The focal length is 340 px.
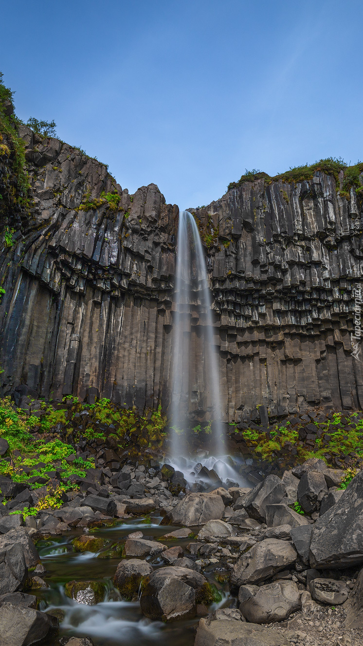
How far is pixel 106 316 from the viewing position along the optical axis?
18688 mm

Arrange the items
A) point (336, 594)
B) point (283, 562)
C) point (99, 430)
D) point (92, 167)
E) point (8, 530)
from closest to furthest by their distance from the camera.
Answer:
1. point (336, 594)
2. point (283, 562)
3. point (8, 530)
4. point (99, 430)
5. point (92, 167)

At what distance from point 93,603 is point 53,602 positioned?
53cm

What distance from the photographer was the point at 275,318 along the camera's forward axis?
21031 millimetres

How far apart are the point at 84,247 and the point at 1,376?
7171 millimetres

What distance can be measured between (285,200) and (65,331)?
14.7 m

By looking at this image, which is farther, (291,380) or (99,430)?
(291,380)

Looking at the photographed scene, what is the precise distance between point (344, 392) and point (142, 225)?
48.3 ft

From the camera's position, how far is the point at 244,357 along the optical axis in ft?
71.3

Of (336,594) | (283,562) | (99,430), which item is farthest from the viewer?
(99,430)

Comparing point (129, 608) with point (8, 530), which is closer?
point (129, 608)

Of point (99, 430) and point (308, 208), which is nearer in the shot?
point (99, 430)

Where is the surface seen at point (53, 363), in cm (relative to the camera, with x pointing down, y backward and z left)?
(192, -1617, 609)

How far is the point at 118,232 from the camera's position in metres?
18.6

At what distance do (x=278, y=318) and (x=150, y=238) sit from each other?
9.10 metres

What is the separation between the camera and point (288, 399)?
20344 mm

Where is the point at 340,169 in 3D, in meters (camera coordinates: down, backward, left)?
(-9.26, -20.64, -9.62)

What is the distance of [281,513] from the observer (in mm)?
7020

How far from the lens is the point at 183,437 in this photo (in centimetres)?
1861

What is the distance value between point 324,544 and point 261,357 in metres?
17.1

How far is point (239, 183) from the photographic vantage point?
21594 millimetres

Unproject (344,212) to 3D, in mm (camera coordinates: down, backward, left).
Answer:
(-6321, -19500, -9315)

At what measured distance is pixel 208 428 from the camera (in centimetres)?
1939
